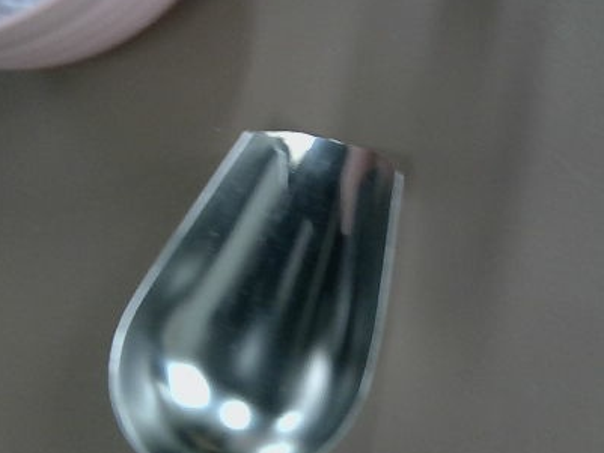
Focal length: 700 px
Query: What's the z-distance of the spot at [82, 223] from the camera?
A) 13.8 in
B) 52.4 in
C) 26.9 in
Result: A
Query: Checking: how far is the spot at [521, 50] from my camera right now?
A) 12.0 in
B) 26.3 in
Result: A
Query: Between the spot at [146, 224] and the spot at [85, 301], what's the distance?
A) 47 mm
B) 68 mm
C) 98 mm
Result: A
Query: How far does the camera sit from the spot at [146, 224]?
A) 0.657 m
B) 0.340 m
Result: B
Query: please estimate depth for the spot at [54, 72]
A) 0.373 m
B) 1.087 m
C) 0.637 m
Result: A
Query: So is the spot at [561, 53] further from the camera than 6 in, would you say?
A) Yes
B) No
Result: A
